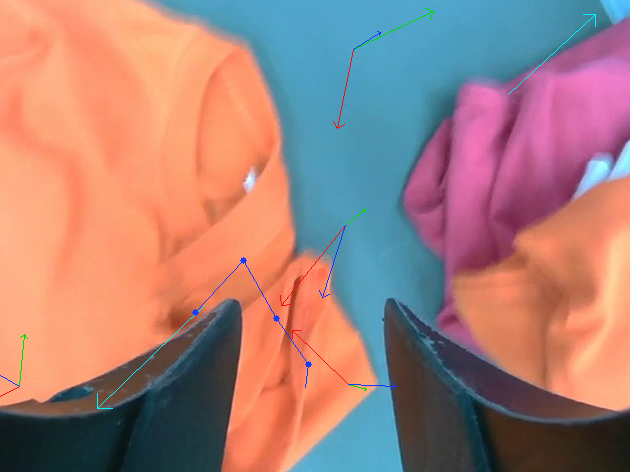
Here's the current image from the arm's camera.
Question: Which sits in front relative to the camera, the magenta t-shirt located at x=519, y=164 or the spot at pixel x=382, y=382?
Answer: the magenta t-shirt located at x=519, y=164

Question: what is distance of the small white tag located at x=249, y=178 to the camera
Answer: 28.4 centimetres

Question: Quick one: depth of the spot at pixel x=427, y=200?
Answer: 29.0 centimetres

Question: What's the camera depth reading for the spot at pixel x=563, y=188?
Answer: 25.9 centimetres

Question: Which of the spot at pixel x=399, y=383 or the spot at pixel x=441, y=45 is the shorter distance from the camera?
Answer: the spot at pixel x=399, y=383

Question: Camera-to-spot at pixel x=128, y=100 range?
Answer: 27.4 centimetres

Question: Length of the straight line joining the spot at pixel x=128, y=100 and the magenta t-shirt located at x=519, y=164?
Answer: 23.5 centimetres

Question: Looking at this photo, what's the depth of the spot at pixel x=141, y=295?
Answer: 28.1 centimetres

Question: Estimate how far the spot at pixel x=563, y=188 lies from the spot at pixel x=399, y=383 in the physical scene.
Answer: 20.2 centimetres

